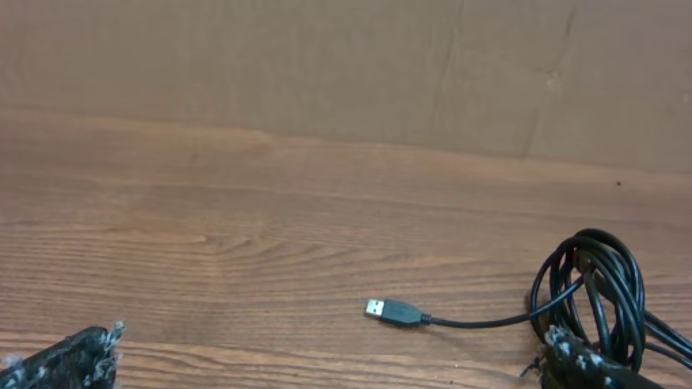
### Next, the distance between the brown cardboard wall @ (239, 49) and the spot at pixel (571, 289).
463mm

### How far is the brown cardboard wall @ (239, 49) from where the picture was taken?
560mm

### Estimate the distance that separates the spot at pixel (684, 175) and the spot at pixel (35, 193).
837mm

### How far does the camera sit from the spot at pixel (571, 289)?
293mm

